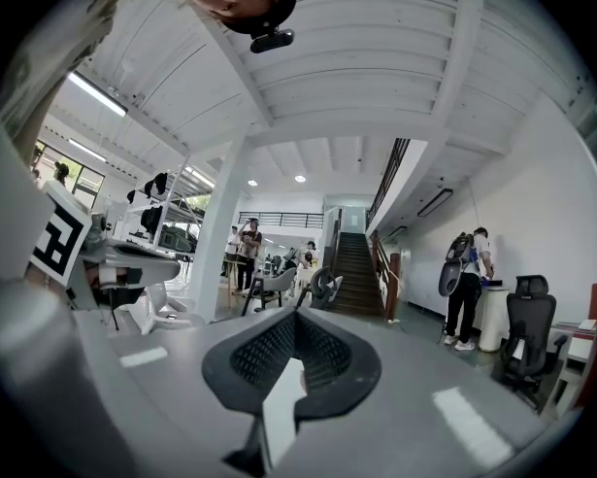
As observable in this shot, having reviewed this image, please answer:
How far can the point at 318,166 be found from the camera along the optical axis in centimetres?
661.6

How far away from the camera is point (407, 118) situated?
1.05 metres

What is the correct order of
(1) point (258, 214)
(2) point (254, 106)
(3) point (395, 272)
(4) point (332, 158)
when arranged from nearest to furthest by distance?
(2) point (254, 106)
(3) point (395, 272)
(4) point (332, 158)
(1) point (258, 214)

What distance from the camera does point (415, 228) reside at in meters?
3.63

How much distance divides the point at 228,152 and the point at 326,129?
1262 mm

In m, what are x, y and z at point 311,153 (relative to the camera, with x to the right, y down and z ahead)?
(0.554, -3.738, 5.853)

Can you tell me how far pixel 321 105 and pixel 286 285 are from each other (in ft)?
6.82

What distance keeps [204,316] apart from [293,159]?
656.6 centimetres

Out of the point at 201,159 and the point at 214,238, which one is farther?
the point at 201,159

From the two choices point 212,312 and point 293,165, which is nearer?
point 212,312

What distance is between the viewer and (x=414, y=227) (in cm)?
370.0

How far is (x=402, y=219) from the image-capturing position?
367.2 centimetres

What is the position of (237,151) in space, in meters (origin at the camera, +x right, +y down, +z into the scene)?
(-0.765, -1.095, 1.577)

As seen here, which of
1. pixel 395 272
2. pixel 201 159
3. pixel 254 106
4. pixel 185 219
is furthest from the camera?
pixel 395 272

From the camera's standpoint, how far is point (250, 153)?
5.833 ft

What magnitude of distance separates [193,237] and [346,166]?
22.568 ft

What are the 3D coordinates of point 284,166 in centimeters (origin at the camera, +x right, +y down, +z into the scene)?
(-66.2, -351.4, 662.0)

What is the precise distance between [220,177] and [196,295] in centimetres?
134.8

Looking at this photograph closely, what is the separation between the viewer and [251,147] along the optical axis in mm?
1776

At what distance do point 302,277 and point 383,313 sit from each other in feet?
6.03

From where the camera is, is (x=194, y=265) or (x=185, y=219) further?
(x=185, y=219)

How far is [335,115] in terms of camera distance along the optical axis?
1.31m

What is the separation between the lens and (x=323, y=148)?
5397 mm
